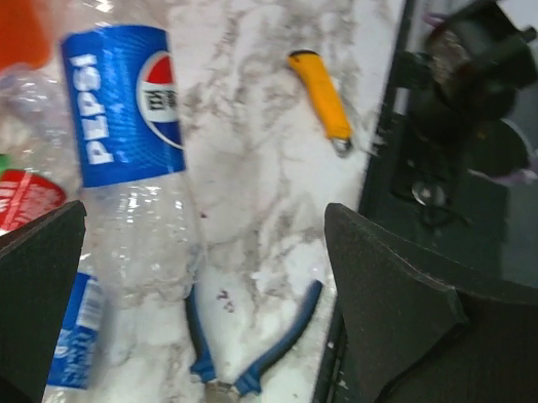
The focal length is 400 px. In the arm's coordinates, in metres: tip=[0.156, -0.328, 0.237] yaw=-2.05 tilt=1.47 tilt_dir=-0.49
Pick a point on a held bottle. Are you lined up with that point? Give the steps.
Held bottle: at (121, 106)
Spot straight below the gripper: (205, 331)
Gap right in the picture ≈ -0.042 m
Gap up in the picture ≈ 0.065 m
Picture right, in the arm's axes = (cos(yaw), sin(yaw)) = (cos(-2.05), sin(-2.05)) = (-0.461, -0.887)
Picture up, in the arm's axes = (-sin(yaw), cos(yaw)) = (0.887, -0.461)
Move = gap right × picture right + gap up × picture up = -0.042 × (-0.461, -0.887) + 0.065 × (0.887, -0.461) = (0.077, 0.007) m
New position = tip + move = (0.156, -0.328) + (0.077, 0.007) = (0.233, -0.321) m
Distance to move = √(0.077² + 0.007²) = 0.077 m
Lined up (within 0.02 m)? 0.077 ≥ 0.02, so no
